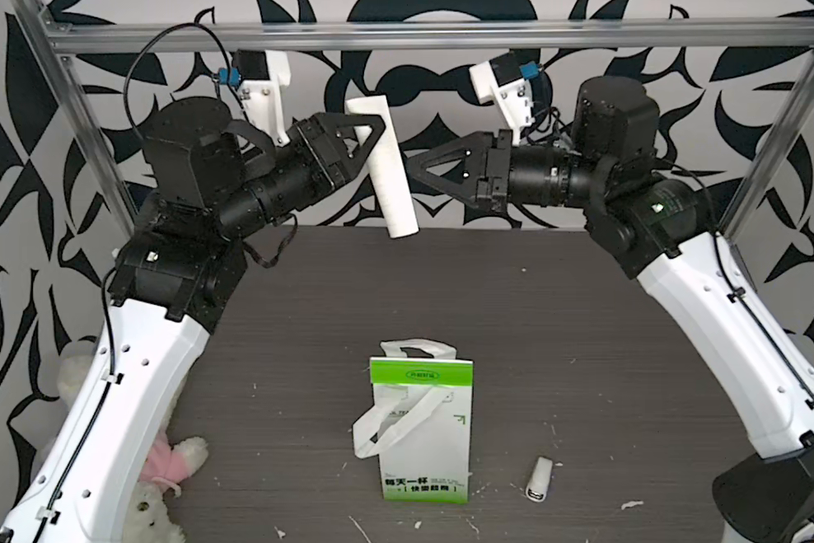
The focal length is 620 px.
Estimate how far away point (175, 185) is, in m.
0.465
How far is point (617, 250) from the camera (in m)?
0.534
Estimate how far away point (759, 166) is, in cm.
113.5
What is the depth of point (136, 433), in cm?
43.9
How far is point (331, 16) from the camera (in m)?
0.939
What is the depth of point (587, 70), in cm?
101.0
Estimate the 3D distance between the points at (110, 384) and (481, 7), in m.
0.771
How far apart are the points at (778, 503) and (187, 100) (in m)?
0.552
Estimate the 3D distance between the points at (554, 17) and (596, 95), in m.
0.506
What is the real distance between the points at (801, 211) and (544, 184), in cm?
72.1
